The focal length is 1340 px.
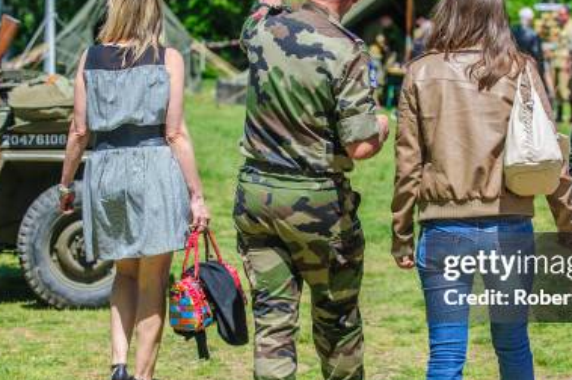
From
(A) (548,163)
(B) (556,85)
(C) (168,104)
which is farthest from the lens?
(B) (556,85)

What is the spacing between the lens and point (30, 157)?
8196 mm

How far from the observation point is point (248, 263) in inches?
203

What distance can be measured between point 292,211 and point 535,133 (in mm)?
956

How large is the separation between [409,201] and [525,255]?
486mm

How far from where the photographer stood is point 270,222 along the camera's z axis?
16.5 feet

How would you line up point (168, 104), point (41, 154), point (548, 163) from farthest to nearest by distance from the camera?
point (41, 154) > point (168, 104) > point (548, 163)

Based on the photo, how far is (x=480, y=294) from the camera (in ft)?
16.1

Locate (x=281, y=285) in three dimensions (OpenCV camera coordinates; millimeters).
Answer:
(-17, 365, 5119)

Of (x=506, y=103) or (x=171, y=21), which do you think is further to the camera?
(x=171, y=21)

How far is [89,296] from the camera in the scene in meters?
8.48

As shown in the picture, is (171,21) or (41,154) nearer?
(41,154)

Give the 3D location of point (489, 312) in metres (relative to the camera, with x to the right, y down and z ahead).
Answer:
(0.75, 0.45, 4.93)

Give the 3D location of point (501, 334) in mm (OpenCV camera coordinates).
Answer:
(807, 539, 4992)

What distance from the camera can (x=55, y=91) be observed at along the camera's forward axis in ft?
27.0

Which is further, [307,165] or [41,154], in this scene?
[41,154]

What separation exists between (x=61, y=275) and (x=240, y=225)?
11.6 ft

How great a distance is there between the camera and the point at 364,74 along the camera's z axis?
501 centimetres

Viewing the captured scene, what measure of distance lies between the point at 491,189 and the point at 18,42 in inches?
1412

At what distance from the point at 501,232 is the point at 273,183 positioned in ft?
2.88

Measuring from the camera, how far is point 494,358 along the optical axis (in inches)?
282

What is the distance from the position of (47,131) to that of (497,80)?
415 cm

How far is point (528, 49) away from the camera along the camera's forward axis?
16526mm
